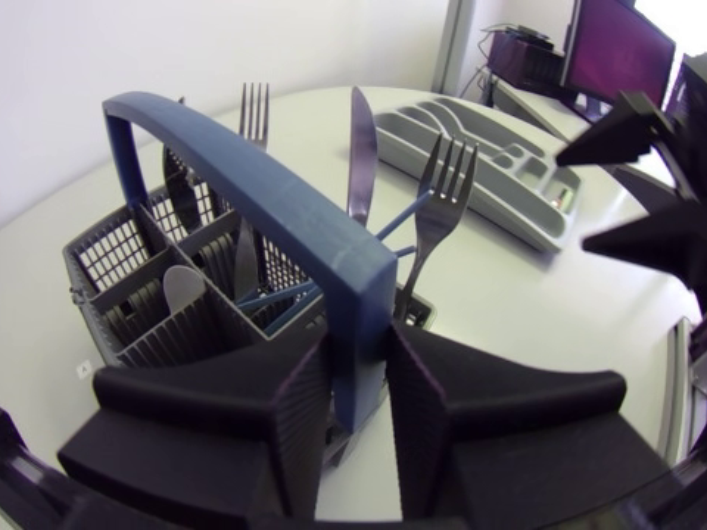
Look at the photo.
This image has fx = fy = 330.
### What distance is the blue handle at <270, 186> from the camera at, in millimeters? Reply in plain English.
The estimated depth of the blue handle at <270, 186> from the camera is 82 mm.

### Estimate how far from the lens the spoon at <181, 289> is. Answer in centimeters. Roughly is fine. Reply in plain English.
The camera sees the spoon at <181, 289> at a depth of 19 cm.

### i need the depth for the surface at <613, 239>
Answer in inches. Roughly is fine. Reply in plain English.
The range from the camera to the surface at <613, 239> is 6 in.

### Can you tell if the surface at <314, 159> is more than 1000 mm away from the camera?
nope

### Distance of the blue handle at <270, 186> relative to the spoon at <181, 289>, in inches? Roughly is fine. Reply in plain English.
The distance from the spoon at <181, 289> to the blue handle at <270, 186> is 6 in.

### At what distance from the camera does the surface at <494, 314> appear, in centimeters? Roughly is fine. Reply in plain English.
The z-distance from the camera to the surface at <494, 314> is 33 cm.

